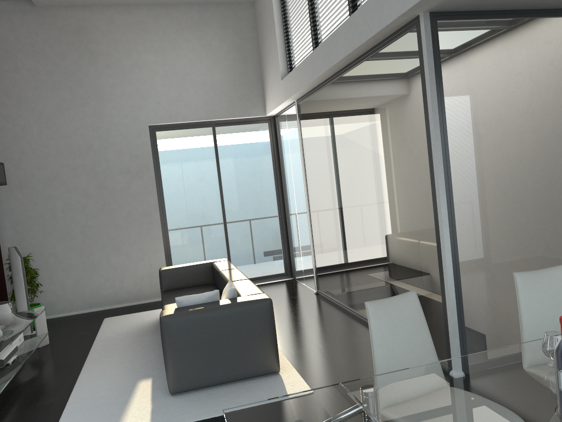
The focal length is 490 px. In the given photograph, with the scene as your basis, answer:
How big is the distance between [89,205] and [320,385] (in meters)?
4.90

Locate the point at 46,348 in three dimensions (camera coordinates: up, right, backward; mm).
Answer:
(-1588, -2704, -5623)

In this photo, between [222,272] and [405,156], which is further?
[222,272]

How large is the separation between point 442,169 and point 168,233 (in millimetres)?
5069

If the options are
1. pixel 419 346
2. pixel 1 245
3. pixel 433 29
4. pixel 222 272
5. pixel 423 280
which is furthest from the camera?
pixel 1 245

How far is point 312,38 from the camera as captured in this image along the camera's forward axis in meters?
5.66

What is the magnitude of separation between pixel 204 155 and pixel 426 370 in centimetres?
616

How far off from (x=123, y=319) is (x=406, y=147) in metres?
4.53

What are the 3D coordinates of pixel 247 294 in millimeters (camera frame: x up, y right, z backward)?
(-729, -296, -4268)

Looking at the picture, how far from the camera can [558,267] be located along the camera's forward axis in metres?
2.72

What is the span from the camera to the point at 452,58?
3.57 meters

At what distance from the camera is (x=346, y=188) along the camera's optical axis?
17.5ft

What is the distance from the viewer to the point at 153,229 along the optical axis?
7.49 meters

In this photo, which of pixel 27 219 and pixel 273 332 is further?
pixel 27 219

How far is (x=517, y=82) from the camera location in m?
3.71

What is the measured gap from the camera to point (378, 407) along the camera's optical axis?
179 cm

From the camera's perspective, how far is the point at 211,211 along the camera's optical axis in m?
7.79

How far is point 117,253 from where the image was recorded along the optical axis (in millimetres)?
7364

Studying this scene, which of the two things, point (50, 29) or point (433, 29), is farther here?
point (50, 29)

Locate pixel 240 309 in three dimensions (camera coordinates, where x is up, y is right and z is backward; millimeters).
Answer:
(-803, -329, -3968)

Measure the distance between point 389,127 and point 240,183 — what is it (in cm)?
407

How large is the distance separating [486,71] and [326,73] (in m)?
1.93

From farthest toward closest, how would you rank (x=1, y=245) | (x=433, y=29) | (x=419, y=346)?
1. (x=1, y=245)
2. (x=433, y=29)
3. (x=419, y=346)
